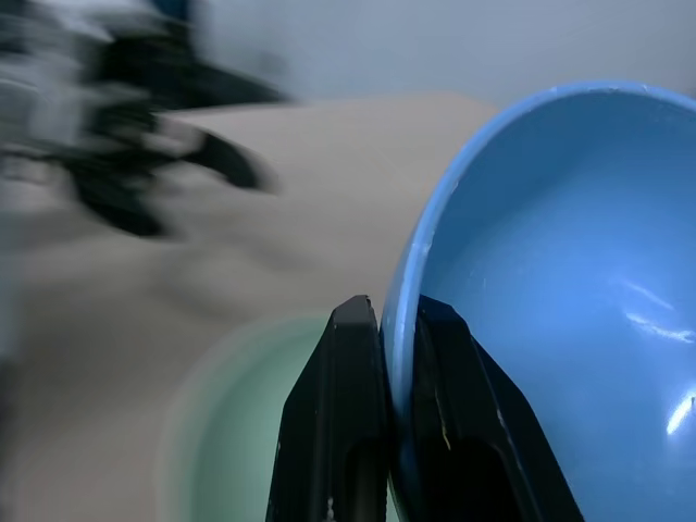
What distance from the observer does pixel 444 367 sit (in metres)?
0.065

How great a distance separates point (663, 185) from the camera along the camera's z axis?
0.413ft

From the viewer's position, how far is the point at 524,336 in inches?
5.08

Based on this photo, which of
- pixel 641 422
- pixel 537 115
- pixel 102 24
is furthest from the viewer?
pixel 102 24

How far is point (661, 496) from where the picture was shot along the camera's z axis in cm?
12.6

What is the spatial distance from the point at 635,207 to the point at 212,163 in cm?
25.0

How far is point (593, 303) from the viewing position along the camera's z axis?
13.5 centimetres

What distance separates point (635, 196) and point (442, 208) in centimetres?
8.9

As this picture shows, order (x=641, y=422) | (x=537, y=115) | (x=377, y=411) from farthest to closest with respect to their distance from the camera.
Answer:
1. (x=641, y=422)
2. (x=537, y=115)
3. (x=377, y=411)

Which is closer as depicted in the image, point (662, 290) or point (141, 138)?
point (662, 290)

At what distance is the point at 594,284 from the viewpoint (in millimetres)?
135

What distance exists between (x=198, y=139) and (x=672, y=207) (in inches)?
10.58

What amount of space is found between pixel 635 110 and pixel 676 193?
0.041m

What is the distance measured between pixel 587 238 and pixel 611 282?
1.7cm

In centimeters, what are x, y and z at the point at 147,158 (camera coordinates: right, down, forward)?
(-12.4, -6.5, 27.2)

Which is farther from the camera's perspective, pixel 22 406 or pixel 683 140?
pixel 22 406

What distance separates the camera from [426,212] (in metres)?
0.076

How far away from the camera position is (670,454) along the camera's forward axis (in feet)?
0.424

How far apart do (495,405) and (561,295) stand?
0.281 ft

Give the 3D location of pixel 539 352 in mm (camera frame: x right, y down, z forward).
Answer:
(60, 28, 130)

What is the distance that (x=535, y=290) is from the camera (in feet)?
0.427

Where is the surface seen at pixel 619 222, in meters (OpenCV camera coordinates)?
(0.086, -0.012, 0.133)

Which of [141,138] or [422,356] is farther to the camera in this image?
[141,138]
